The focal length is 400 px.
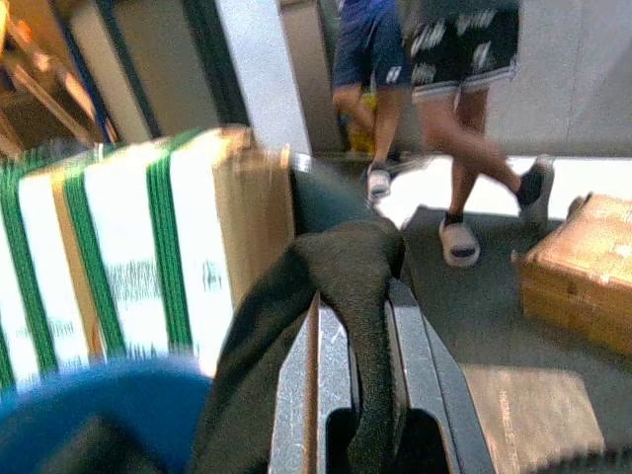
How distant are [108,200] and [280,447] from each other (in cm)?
21.6

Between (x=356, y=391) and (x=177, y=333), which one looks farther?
(x=177, y=333)

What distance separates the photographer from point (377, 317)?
0.266ft

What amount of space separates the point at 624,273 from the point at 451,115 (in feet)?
1.685

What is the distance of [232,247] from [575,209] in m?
1.034

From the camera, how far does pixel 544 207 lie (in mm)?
1176

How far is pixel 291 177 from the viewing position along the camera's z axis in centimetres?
33.4

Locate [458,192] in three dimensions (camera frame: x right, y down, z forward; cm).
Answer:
(44.2, -12.0, 122.4)

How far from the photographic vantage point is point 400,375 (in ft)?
0.231

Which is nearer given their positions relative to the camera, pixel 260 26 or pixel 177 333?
pixel 177 333

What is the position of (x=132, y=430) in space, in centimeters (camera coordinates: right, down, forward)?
(-10.7, 11.7, 23.2)

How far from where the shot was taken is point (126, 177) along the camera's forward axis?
0.760ft

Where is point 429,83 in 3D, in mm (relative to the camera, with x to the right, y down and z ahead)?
(278, -360, 970)

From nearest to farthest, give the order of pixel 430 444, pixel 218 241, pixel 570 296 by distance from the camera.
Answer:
pixel 430 444, pixel 218 241, pixel 570 296

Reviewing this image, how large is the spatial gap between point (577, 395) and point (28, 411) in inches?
34.62

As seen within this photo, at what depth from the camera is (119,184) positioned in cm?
23.3

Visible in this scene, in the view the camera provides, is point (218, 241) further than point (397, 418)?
Yes

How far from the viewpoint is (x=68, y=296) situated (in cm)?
25.2

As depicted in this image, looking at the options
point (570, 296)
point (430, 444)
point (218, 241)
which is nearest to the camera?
point (430, 444)

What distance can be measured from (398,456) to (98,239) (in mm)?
229

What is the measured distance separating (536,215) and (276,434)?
1309 millimetres

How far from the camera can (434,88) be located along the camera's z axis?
38.29 inches

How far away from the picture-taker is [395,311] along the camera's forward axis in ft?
0.270
